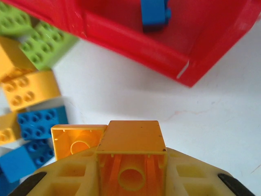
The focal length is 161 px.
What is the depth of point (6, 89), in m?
0.172
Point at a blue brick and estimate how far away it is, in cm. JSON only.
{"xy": [154, 14], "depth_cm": 13.3}
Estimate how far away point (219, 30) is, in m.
0.104
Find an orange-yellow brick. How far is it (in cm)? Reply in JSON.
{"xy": [130, 141], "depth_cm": 7.7}
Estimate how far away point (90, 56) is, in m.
0.178
